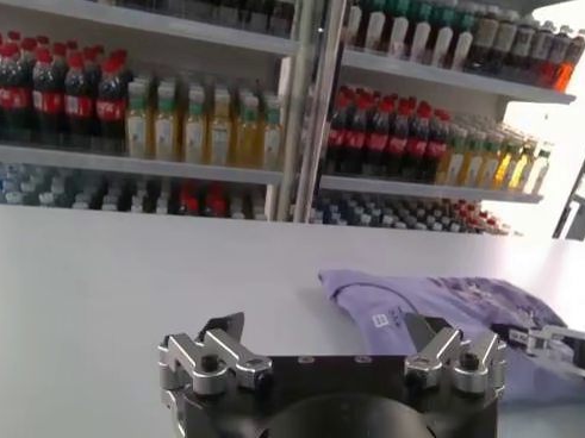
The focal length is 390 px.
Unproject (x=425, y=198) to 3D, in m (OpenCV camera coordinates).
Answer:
(0.546, -0.085, 1.591)

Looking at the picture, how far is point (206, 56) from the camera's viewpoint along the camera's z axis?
1.33m

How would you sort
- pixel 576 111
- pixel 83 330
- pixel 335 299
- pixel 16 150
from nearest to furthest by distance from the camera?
pixel 83 330 < pixel 335 299 < pixel 16 150 < pixel 576 111

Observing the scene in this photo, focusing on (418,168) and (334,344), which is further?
(418,168)

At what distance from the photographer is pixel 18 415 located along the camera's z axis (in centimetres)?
27.6

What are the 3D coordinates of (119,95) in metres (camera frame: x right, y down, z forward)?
(-0.443, -0.316, 1.022)

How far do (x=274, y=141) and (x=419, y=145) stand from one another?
472 millimetres

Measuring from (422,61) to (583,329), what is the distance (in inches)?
36.54

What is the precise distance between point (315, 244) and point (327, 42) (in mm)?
585

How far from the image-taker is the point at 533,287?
582 millimetres

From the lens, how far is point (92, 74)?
39.60 inches

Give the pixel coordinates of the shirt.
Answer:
(458,312)

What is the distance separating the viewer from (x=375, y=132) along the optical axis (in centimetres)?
120.9

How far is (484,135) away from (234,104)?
817 mm

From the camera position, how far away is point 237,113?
113.4 centimetres

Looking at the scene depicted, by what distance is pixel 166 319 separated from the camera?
39.1cm

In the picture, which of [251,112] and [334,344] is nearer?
[334,344]

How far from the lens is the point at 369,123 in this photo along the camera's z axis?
1210 mm
